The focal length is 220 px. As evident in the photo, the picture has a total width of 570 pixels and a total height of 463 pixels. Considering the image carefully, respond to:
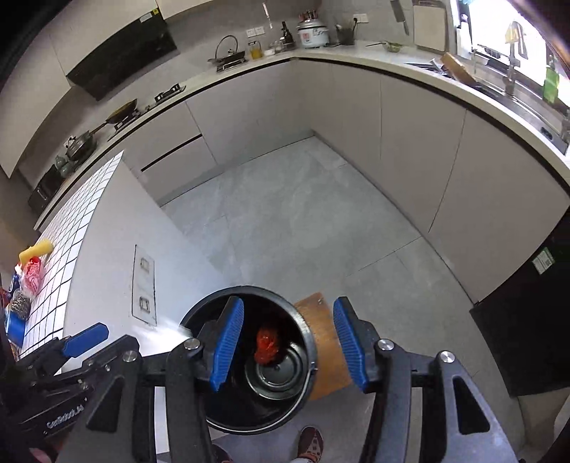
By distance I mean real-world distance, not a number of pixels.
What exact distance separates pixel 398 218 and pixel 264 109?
4.150 feet

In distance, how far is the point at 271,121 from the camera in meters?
1.570

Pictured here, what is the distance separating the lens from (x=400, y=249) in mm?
1038

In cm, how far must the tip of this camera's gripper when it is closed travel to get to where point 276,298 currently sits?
20.6

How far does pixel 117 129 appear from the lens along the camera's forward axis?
3.964 feet

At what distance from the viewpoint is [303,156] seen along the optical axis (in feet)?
5.425

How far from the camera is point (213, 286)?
872mm

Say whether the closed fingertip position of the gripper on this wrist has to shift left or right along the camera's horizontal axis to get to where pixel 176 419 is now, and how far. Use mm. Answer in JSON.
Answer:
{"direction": "left", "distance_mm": 32}

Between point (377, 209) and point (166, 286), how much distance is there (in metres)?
1.149

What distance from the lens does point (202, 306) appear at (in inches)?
13.64

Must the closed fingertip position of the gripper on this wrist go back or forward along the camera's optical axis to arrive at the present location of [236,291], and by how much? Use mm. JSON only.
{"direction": "forward", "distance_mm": 218}

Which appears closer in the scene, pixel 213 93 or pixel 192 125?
pixel 213 93

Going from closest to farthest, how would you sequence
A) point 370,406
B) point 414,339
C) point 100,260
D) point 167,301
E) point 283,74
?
point 100,260 → point 167,301 → point 370,406 → point 414,339 → point 283,74

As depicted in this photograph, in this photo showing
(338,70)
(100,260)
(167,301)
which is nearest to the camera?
(100,260)

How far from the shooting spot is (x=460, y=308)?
2.559 ft

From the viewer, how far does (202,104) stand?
1.249 m

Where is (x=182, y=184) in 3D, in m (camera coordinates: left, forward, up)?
(0.907, 1.695, 0.536)

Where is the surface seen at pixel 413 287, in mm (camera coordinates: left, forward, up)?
(-607, 914, -199)

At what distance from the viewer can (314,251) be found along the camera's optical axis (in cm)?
116.1

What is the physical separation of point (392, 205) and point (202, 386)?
4.433 feet

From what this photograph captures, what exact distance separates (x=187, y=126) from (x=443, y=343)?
205.4cm

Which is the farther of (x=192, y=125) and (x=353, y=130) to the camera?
(x=192, y=125)

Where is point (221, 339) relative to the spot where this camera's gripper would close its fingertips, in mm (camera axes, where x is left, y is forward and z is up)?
(28, -48, -2)

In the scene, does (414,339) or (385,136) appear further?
(385,136)

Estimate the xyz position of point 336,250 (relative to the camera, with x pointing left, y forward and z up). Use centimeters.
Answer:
(-25.9, 113.3, -2.2)

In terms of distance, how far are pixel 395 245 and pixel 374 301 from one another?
13.25 inches

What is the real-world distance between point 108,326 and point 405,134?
3.742 feet
